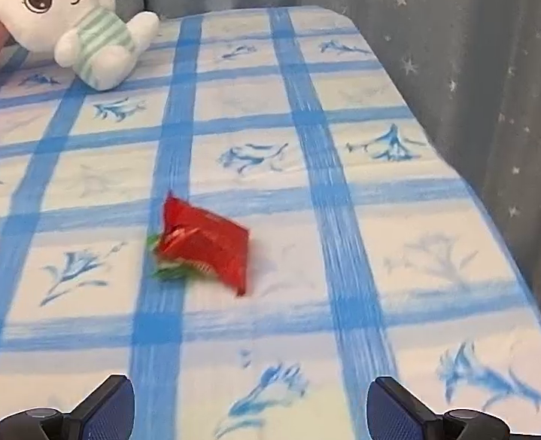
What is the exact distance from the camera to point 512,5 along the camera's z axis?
0.856m

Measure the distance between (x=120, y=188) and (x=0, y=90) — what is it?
29.3cm

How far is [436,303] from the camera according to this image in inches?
12.70

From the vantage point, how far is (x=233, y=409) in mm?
274

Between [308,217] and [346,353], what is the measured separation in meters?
0.117

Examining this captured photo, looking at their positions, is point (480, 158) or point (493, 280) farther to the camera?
point (480, 158)

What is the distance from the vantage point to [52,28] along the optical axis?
19.76 inches

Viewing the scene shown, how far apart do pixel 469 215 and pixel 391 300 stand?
104 mm

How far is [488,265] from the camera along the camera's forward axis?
1.128 feet

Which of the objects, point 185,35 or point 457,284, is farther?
point 185,35

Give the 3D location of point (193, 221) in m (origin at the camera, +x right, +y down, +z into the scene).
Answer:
(-0.045, 0.001, 0.330)

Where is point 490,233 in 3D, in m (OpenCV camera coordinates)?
(0.152, 0.008, 0.368)

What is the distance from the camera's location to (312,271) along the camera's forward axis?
0.349 m

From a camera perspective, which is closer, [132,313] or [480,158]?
[132,313]

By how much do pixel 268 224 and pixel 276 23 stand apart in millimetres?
400

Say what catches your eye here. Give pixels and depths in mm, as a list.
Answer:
- red snack packet (207,244): 329 mm
- smaller green-and-red wrapped candy (168,268): 345 mm

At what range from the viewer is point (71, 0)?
511 millimetres

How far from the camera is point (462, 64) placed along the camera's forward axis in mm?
853
